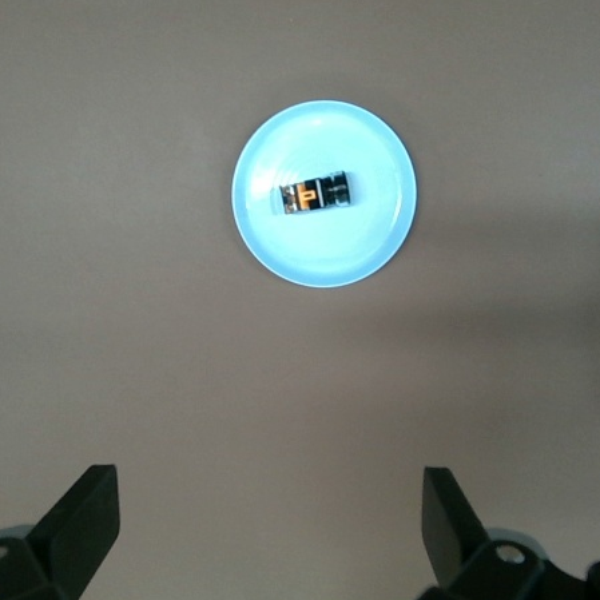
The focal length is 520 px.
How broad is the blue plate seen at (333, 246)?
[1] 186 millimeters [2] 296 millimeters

1

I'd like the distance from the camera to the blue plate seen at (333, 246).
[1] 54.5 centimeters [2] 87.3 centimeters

1

